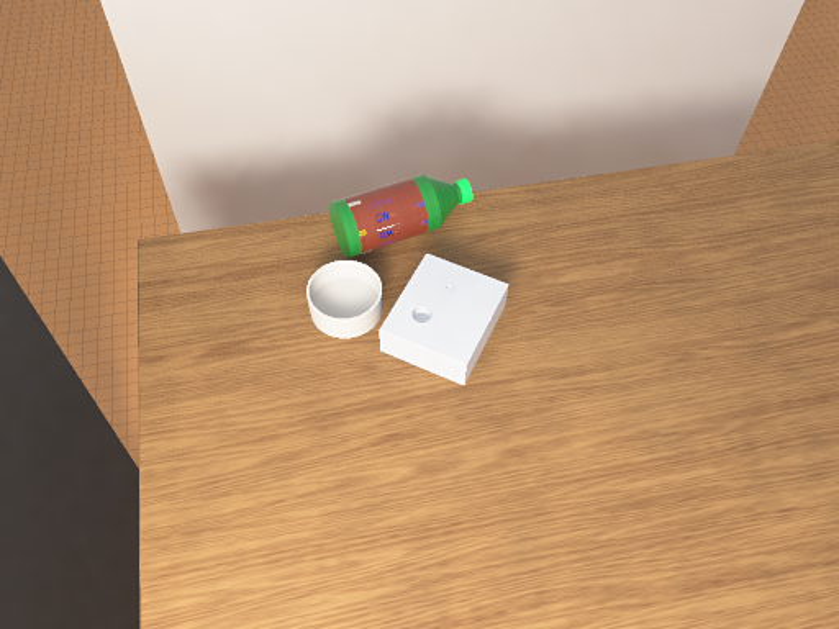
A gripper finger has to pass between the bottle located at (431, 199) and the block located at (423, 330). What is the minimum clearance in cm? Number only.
4.4

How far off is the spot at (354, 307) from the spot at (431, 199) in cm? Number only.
16.0

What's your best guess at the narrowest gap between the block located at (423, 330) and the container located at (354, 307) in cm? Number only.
2.0

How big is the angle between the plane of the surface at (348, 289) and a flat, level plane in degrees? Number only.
0

